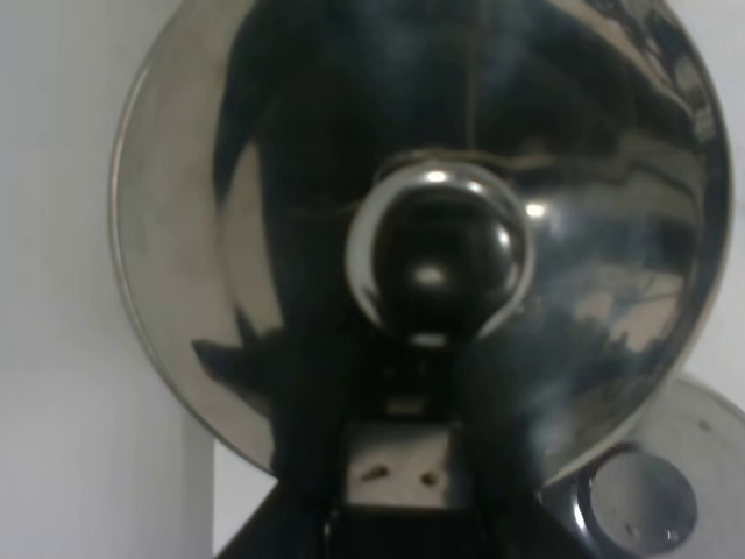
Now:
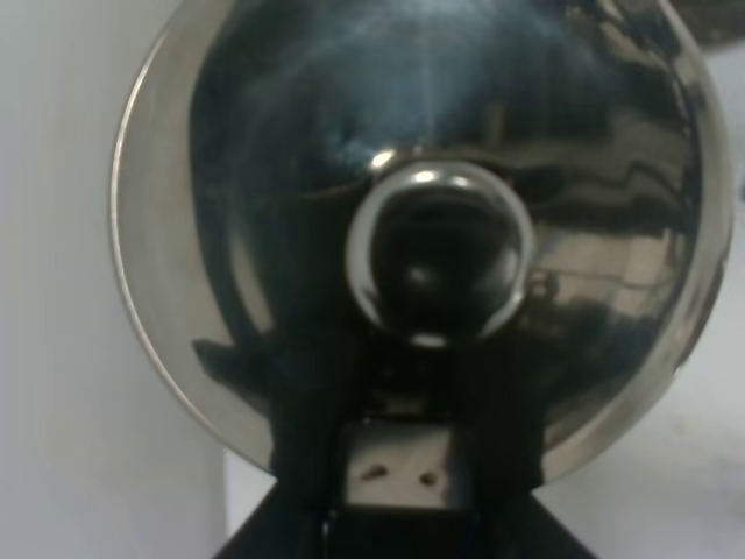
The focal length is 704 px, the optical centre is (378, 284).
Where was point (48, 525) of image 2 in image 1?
[25, 298]
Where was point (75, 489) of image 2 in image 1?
[51, 268]
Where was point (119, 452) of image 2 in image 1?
[95, 236]
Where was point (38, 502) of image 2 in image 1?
[16, 277]
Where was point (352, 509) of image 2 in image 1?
on the gripper
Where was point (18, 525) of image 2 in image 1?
out of view
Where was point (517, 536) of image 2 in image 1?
on the gripper
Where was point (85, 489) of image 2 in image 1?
[61, 268]
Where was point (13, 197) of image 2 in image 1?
out of view
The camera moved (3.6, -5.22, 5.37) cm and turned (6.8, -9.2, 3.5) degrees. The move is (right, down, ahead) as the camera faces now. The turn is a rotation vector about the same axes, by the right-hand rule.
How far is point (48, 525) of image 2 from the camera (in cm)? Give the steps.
In image 1: (25, 298)
Lens distortion: small
Without the rotation = (25, 298) rotated by (-6.8, 9.2, -3.5) degrees = (158, 396)
Parallax in y = 396 − 525 = -129 px
Pixels from centre = 396 − 284 = 112 px
Depth = (focal length × move down − pixels from centre × move ahead) ÷ parallax = (704 × (-5.22) − 112 × 5.37) ÷ (-129) = (-3674.88 − 601.44) ÷ (-129) = -4276.32 ÷ (-129) = 33.1 cm
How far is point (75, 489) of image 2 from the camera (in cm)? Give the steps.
In image 1: (51, 268)
Lens distortion: small
Without the rotation = (51, 268) rotated by (-6.8, 9.2, -3.5) degrees = (181, 366)
Parallax in y = 366 − 489 = -123 px
Pixels from centre = 366 − 284 = 82 px
Depth = (focal length × move down − pixels from centre × move ahead) ÷ parallax = (704 × (-5.22) − 82 × 5.37) ÷ (-123) = (-3674.88 − 440.34) ÷ (-123) = -4115.22 ÷ (-123) = 33.5 cm
